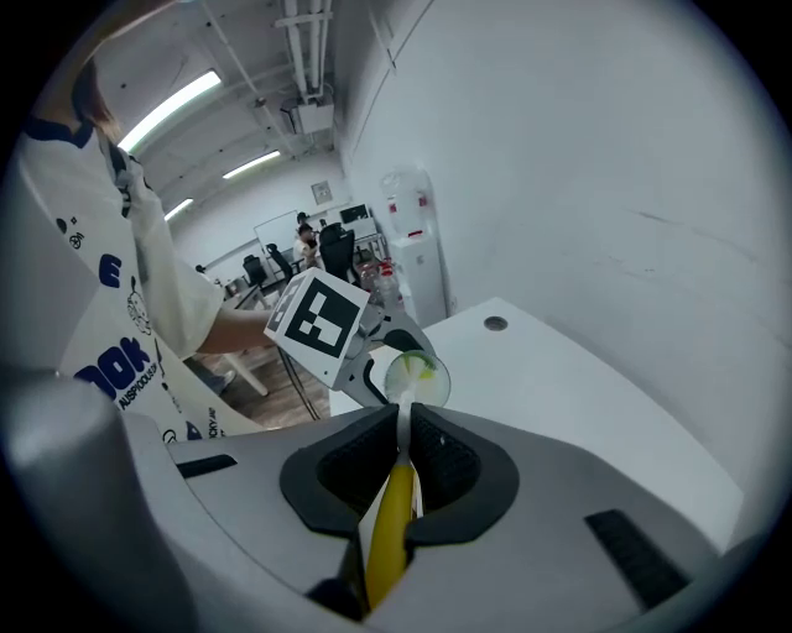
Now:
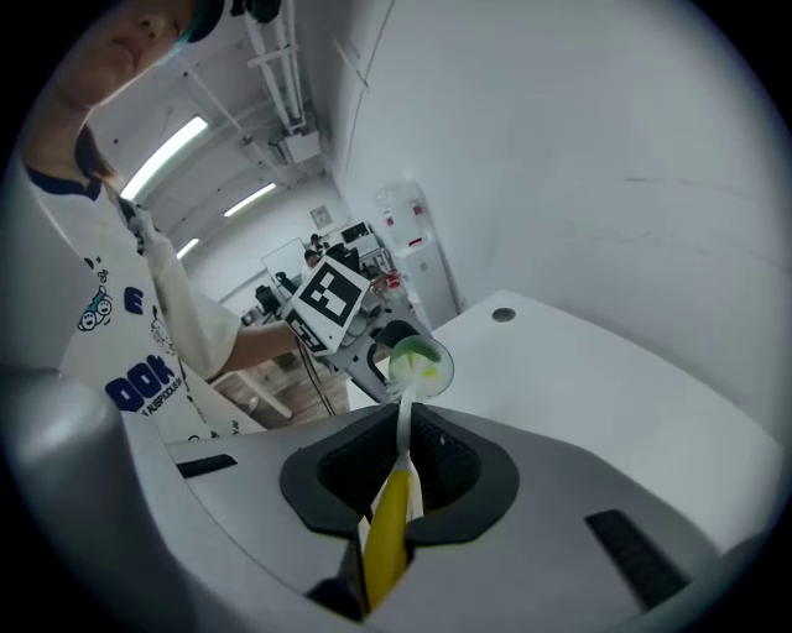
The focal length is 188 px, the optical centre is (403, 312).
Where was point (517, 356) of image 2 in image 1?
[505, 367]
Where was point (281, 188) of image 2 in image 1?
[285, 157]
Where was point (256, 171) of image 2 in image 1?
[263, 136]
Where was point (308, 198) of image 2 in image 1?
[312, 171]
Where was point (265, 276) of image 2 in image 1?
[255, 245]
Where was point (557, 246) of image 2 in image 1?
[558, 264]
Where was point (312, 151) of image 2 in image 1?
[324, 124]
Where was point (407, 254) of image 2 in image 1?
[405, 244]
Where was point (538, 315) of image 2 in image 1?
[530, 329]
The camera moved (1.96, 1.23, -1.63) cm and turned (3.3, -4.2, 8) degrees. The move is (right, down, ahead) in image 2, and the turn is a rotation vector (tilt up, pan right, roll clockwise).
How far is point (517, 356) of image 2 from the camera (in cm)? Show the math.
Same point in image 1: (505, 367)
Lens distortion: too large to triangulate
Depth ~ 37.3 cm
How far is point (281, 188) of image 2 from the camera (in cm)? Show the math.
Same point in image 1: (285, 157)
Lens distortion: too large to triangulate
Depth ~ 366.9 cm
